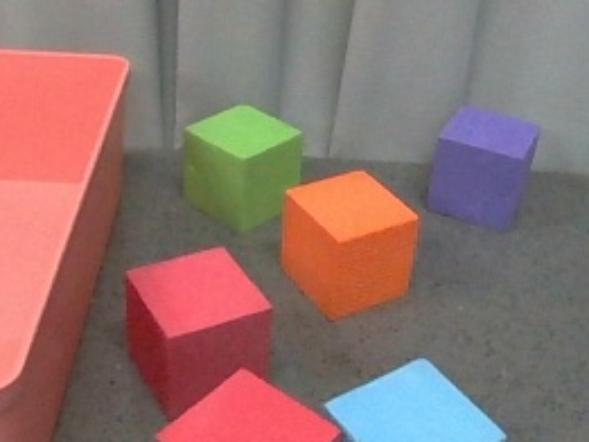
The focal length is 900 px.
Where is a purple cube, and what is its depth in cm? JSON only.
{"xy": [484, 147], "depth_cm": 63.3}
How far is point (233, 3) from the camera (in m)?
0.665
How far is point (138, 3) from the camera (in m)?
0.674
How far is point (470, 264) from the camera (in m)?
0.619
